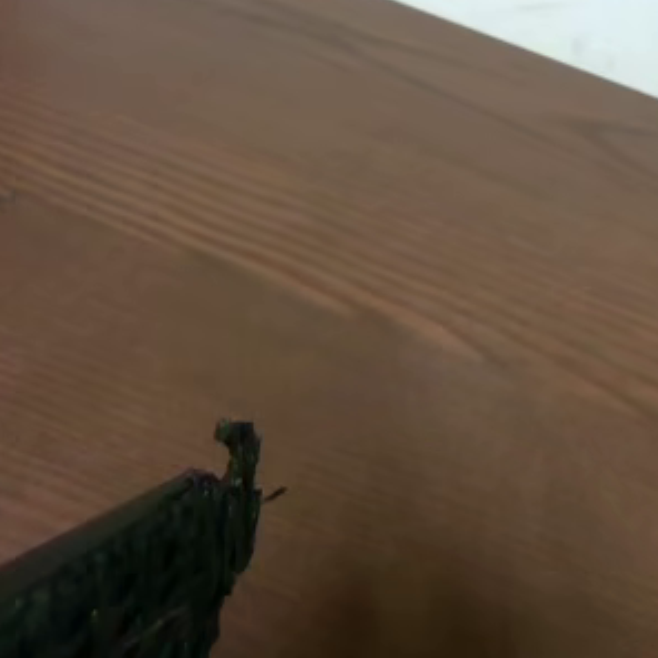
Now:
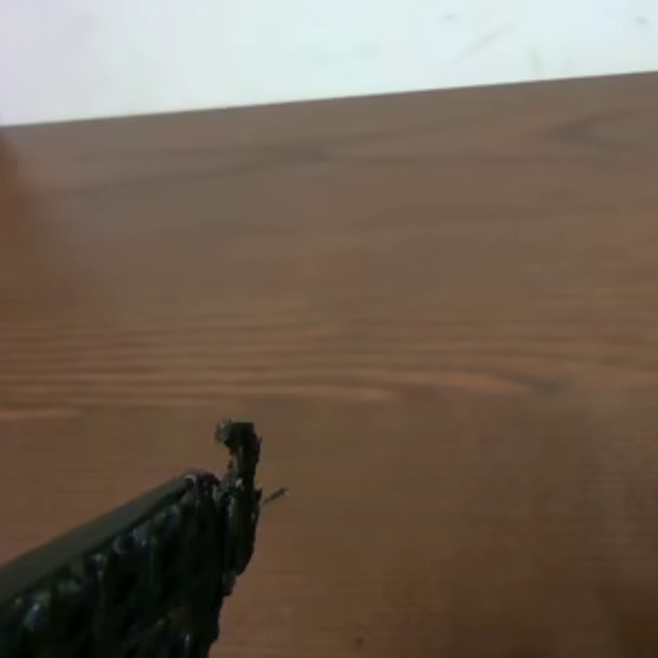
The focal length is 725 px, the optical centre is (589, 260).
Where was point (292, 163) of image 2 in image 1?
[309, 36]
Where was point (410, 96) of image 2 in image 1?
[445, 24]
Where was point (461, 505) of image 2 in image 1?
[383, 446]
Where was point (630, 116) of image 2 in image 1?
[647, 139]
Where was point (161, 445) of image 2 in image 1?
[87, 264]
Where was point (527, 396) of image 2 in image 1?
[477, 365]
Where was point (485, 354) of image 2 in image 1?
[448, 307]
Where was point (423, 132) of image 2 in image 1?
[448, 65]
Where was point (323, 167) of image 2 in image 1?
[339, 55]
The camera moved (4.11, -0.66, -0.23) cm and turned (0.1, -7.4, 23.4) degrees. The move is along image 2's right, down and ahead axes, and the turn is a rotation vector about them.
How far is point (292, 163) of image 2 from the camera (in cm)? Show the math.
In image 1: (309, 36)
Lens distortion: small
With the camera's turn undone = (309, 36) rotated by (-0.1, 7.4, -23.4) degrees = (348, 153)
Parallax in x = 348 − 292 = 56 px
Pixels from centre = 348 − 589 = -241 px
Depth = (focal length × move right − pixels from centre × move ahead) ÷ parallax = (725 × 4.11 − (-241) × (-0.23)) ÷ 56 = (2979.75 − 55.43) ÷ 56 = 2924.32 ÷ 56 = 52.2 cm
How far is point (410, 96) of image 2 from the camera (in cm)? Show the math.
In image 1: (445, 24)
Lens distortion: small
With the camera's turn undone = (445, 24) rotated by (-0.1, 7.4, -23.4) degrees = (459, 87)
Parallax in x = 459 − 410 = 49 px
Pixels from centre = 459 − 589 = -130 px
Depth = (focal length × move right − pixels from centre × move ahead) ÷ parallax = (725 × 4.11 − (-130) × (-0.23)) ÷ 49 = (2979.75 − 29.9) ÷ 49 = 2949.85 ÷ 49 = 60.2 cm
